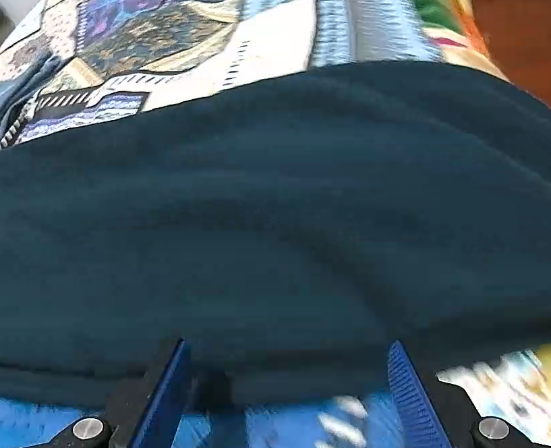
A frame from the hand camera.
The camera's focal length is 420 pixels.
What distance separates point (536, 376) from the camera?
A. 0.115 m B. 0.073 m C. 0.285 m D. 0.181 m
A
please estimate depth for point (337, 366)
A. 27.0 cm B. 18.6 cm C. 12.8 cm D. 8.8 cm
C
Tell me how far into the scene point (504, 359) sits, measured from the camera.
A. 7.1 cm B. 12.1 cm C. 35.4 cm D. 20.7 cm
B
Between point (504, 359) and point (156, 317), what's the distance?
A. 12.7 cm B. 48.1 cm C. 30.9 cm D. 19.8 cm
A
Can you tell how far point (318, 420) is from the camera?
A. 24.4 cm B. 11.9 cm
B
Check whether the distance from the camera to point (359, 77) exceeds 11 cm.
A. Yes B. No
A
